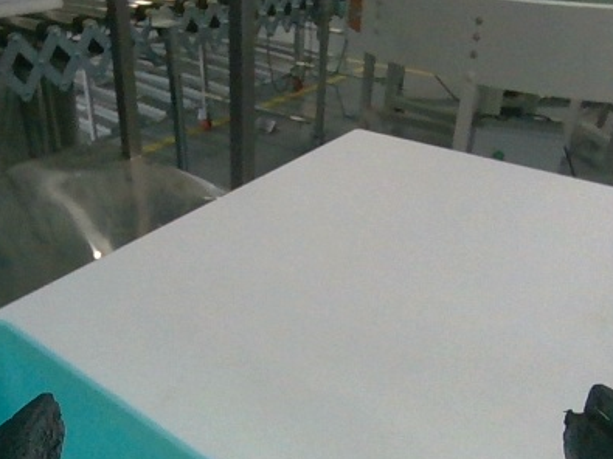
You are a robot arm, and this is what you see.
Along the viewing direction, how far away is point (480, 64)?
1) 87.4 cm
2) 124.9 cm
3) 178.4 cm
3
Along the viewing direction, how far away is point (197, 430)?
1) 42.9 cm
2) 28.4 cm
1
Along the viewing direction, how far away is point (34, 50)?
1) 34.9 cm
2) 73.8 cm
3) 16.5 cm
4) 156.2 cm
4
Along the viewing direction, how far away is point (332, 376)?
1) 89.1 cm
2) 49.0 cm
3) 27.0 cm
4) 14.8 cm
2
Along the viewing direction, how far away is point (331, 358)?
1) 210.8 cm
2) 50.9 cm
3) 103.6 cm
2
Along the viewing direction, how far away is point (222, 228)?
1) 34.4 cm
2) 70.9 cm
2
